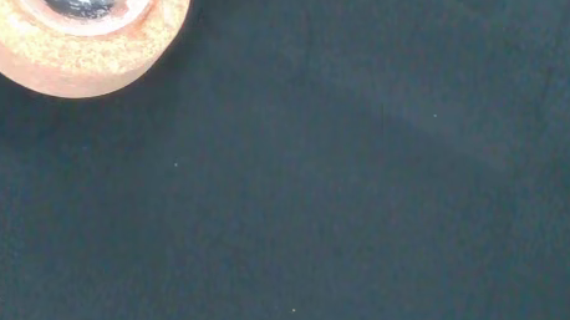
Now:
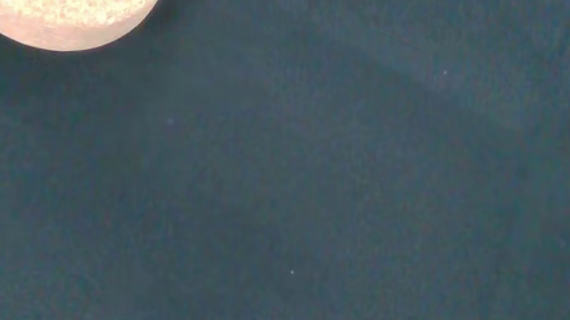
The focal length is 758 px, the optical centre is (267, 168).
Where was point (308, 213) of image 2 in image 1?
[307, 252]
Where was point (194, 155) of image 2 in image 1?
[199, 196]
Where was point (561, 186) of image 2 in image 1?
[547, 223]
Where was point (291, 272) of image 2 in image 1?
[293, 310]
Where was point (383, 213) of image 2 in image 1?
[380, 251]
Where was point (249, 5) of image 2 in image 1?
[250, 53]
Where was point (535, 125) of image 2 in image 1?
[521, 165]
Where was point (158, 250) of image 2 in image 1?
[165, 290]
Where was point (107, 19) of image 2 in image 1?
[119, 68]
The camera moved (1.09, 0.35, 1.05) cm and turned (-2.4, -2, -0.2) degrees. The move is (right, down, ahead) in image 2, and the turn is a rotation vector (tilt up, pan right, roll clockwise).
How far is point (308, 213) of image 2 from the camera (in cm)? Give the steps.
Same point in image 1: (307, 252)
Lens distortion: small
Corrected for the turn = (307, 252) rotated by (2.4, 2, 0.2) degrees = (333, 220)
Disparity in x = 333 - 308 = 25 px
Pixels from centre = 333 - 267 = 66 px
Depth = (focal length · move right - pixels from centre · move ahead) / disparity = (758 · 1.09 - 66 · 1.05) / 25 = (826.22 - 69.3) / 25 = 756.92 / 25 = 30.3 cm
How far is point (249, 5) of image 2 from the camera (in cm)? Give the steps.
Same point in image 1: (250, 53)
Lens distortion: small
Corrected for the turn = (250, 53) rotated by (2.4, 2, 0.2) degrees = (277, 20)
Disparity in x = 277 - 249 = 28 px
Pixels from centre = 277 - 267 = 10 px
Depth = (focal length · move right - pixels from centre · move ahead) / disparity = (758 · 1.09 - 10 · 1.05) / 28 = (826.22 - 10.5) / 28 = 815.72 / 28 = 29.1 cm
